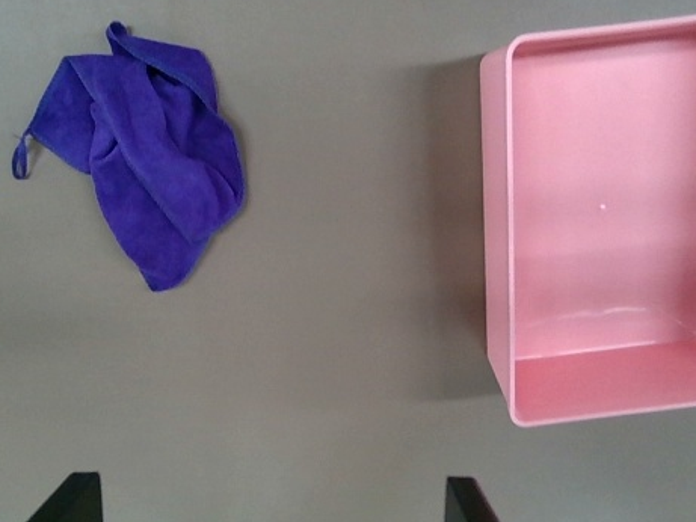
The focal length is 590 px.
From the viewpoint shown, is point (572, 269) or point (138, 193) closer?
point (138, 193)

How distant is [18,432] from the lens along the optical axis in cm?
59.1

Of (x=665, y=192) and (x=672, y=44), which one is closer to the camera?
(x=672, y=44)

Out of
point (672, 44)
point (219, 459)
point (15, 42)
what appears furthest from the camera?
point (219, 459)

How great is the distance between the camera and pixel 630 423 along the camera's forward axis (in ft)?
2.098

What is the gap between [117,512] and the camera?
2.063 feet

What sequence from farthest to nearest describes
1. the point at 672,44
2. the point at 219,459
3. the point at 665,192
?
1. the point at 219,459
2. the point at 665,192
3. the point at 672,44

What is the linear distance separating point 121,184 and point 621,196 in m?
0.457

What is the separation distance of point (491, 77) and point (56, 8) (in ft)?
1.191

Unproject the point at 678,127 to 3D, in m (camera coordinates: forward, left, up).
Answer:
(0.544, -0.299, 0.121)

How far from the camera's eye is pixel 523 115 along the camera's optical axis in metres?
0.531

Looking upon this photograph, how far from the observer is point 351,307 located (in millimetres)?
576

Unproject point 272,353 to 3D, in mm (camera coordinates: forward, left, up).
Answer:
(585, 76, -94)

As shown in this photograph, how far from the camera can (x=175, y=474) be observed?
2.032ft

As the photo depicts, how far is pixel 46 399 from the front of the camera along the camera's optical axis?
0.581 m

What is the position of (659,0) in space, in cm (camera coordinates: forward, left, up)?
(51.1, -26.3, 22.1)

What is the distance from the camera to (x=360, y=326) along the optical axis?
58.3 centimetres

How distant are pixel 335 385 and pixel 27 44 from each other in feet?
1.386

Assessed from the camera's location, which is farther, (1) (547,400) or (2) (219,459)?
(2) (219,459)

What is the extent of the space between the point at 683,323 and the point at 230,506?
51.7 cm

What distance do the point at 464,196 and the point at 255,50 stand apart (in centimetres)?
22.8

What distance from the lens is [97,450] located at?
60.4 cm

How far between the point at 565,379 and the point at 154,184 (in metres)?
0.419
